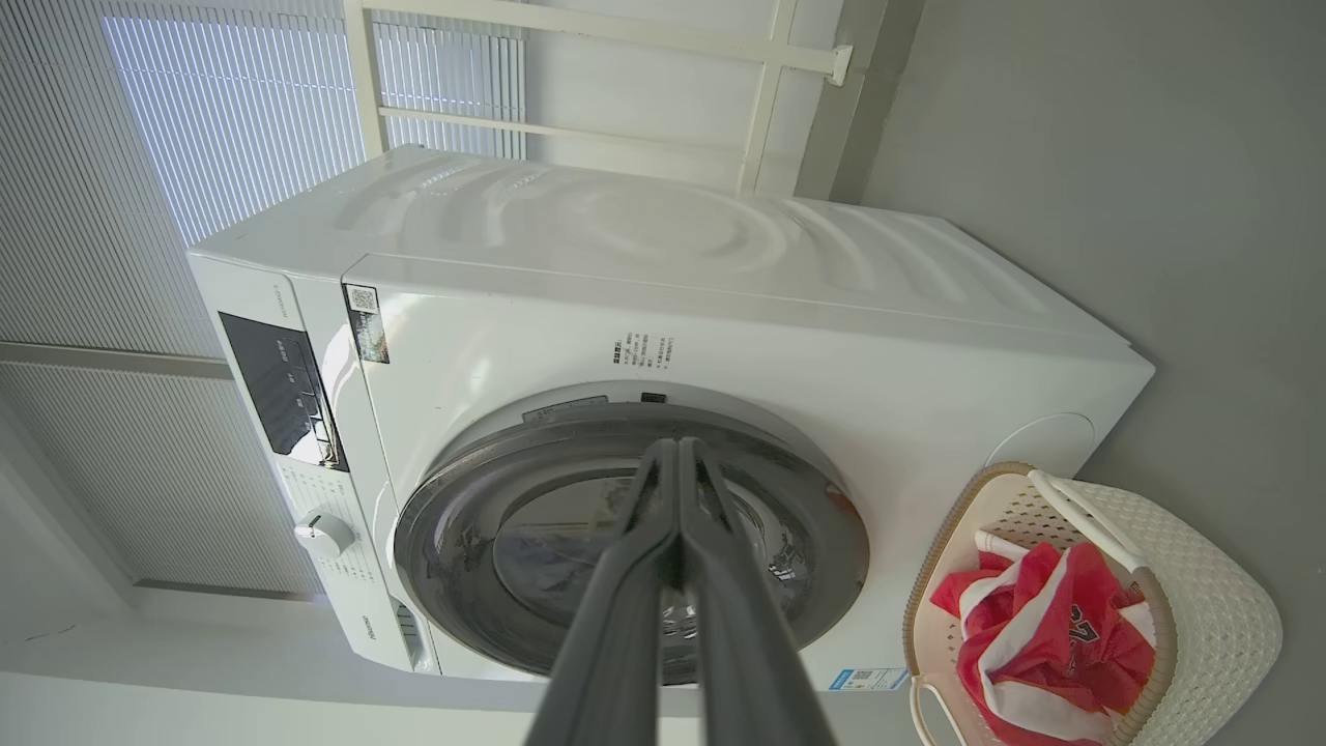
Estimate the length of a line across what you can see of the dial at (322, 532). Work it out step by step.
Physical span ≈ 5.3 cm
Endpoints: (305, 515), (342, 552)
Span in the image = √((342 - 305)² + (552 - 515)²) = 52 px
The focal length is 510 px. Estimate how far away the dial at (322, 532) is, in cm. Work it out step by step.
Distance = focal length × physical span / span in the image = 510 × 5.3 / 52 = 52.0 cm
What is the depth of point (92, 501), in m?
1.588
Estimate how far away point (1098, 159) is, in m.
0.528
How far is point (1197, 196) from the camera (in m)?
0.424
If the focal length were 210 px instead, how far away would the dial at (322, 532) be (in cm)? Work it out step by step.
Distance = focal length × physical span / span in the image = 210 × 5.3 / 52 = 21.4 cm
